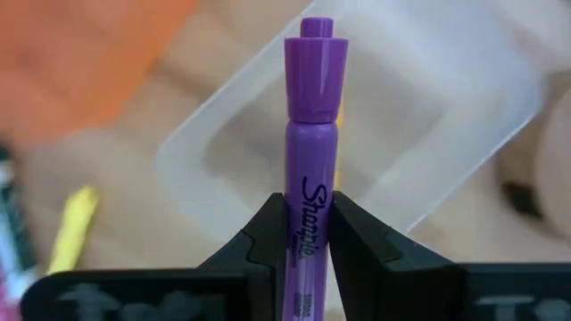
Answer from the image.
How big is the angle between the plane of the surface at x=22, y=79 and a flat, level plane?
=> 1°
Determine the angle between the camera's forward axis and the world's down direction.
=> 6°
